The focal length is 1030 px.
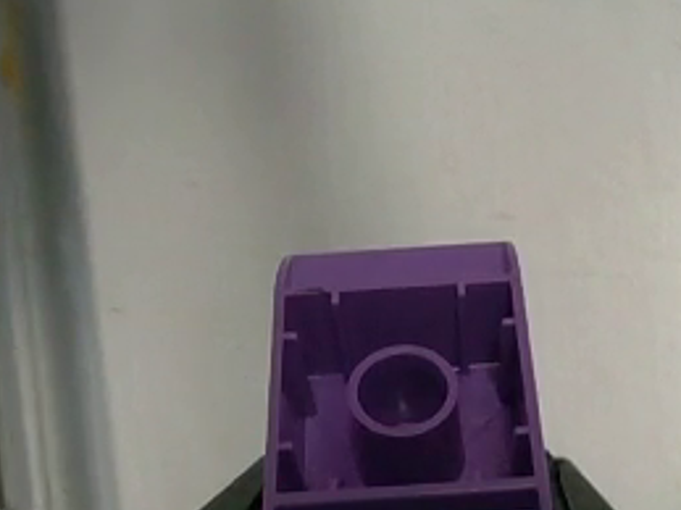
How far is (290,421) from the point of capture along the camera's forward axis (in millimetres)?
129

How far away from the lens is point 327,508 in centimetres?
11.4

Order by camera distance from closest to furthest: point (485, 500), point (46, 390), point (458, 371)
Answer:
point (485, 500)
point (458, 371)
point (46, 390)

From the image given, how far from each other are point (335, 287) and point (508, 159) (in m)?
0.184

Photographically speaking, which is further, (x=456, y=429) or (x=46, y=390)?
(x=46, y=390)

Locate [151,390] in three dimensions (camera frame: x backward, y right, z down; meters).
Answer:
(-0.331, -0.059, 0.043)

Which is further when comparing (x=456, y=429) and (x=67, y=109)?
(x=67, y=109)

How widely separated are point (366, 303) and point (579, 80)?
19.4cm

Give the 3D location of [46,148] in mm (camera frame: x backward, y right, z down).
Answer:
(-357, -95, -34)

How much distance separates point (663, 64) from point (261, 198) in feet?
0.424

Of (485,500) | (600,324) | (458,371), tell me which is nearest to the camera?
(485,500)

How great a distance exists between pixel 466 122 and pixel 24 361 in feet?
0.531

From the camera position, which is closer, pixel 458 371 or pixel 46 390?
pixel 458 371

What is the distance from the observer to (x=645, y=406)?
0.939 ft

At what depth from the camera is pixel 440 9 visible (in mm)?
326

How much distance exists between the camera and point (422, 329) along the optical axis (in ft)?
0.454

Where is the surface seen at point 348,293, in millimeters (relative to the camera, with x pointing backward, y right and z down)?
(-137, 1, 5)

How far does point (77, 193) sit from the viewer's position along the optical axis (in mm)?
351

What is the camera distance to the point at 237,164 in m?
0.336

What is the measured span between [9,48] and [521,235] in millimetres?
186

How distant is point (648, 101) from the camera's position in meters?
0.302

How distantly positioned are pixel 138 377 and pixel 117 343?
0.013 metres

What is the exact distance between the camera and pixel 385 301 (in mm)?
137
